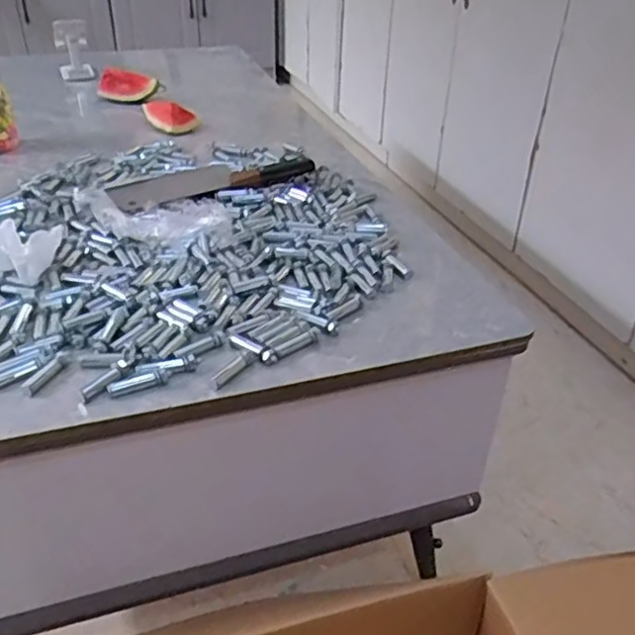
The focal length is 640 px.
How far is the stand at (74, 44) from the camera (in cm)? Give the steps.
Edge pixels: (67, 19), (79, 81)
Real size ≈ 14.1 cm
Size in the image = sqrt((79 - 67)^2 + (81 - 19)^2) = 63 px
Distance = focal length * real size / size in the image = 640 * 14.1 / 63 = 143.2 cm
